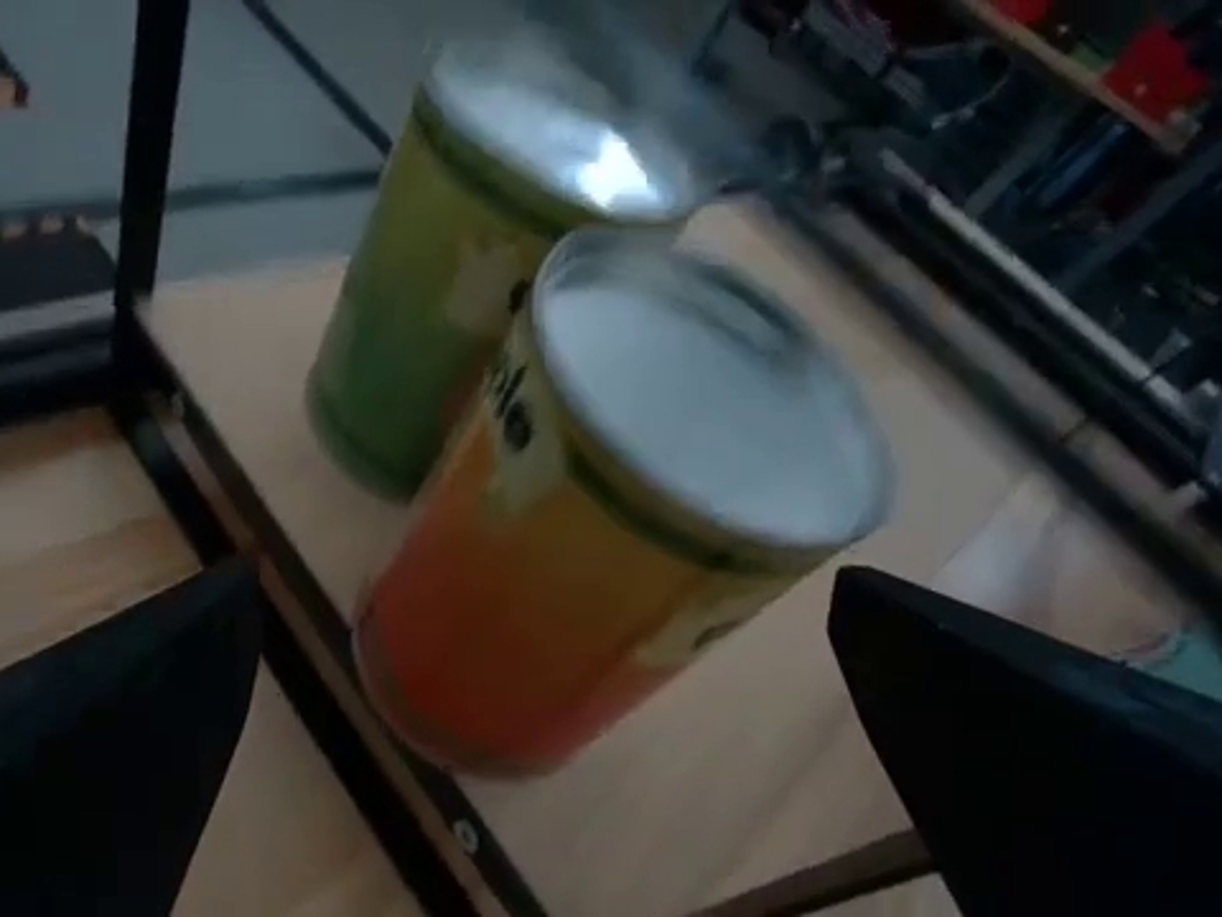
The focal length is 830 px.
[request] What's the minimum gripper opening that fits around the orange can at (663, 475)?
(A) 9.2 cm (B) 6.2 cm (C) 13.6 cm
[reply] B
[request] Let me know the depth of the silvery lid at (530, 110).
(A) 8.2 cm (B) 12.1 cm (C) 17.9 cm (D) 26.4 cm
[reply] C
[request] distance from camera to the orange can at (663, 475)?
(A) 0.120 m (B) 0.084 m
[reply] A
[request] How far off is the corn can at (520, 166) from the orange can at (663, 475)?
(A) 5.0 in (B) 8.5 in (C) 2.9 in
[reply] C
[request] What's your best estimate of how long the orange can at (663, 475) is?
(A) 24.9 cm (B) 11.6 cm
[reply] B
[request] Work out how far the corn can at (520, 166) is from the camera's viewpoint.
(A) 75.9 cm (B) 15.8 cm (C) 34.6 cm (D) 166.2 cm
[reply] B
